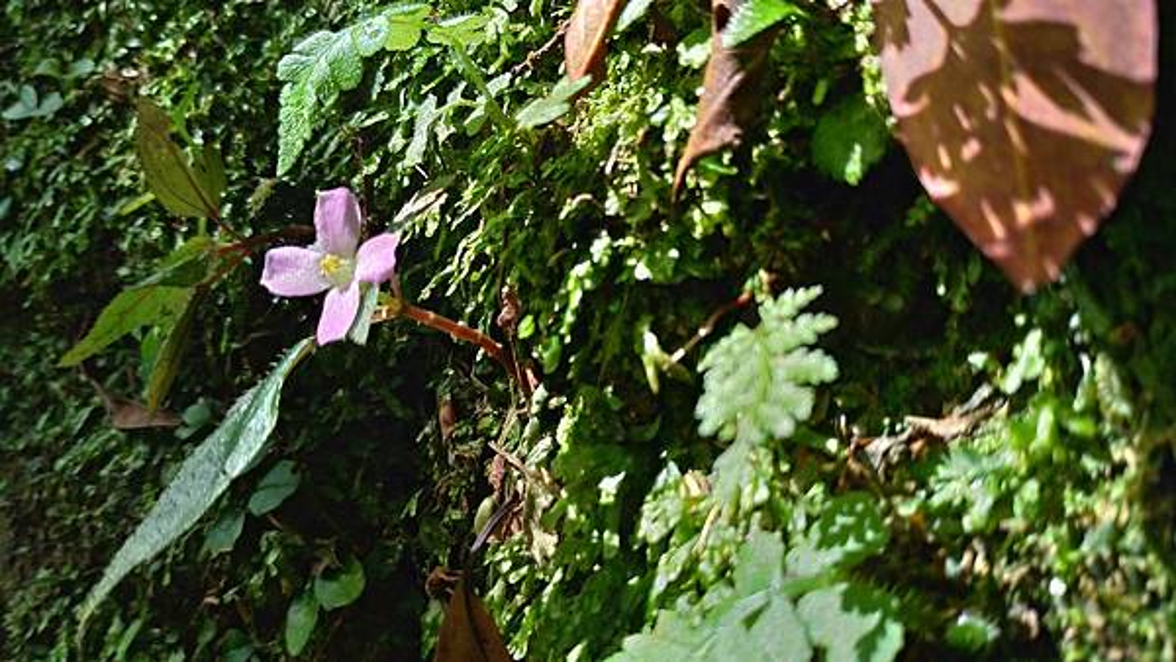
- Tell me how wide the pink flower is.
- 2.1 centimeters
